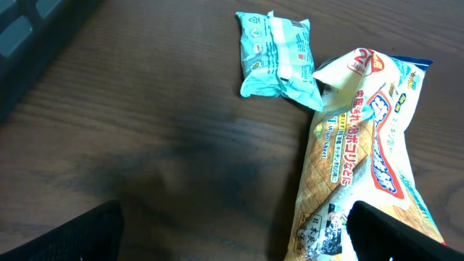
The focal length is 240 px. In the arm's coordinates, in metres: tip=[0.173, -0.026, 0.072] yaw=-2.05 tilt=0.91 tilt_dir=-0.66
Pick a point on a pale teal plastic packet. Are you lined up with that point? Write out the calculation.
Pale teal plastic packet: pixel (278, 62)
Going straight down, the gripper lands at: (203, 225)
Error right in the image ≈ 0.056 m
Error up in the image ≈ 0.141 m
Image right, in the arm's axes = (cos(yaw), sin(yaw)) = (cos(-2.05), sin(-2.05)) = (-0.461, -0.887)
Image up, in the arm's axes = (-sin(yaw), cos(yaw)) = (0.887, -0.461)
Move = error right × image right + error up × image up = 0.056 × (-0.461, -0.887) + 0.141 × (0.887, -0.461) = (0.099, -0.115) m
New position = tip + move = (0.173, -0.026) + (0.099, -0.115) = (0.272, -0.141) m
Length of the move = √(0.099² + (-0.115)²) = 0.152 m
Lined up (within 0.02 m)? 0.152 ≥ 0.02, so no
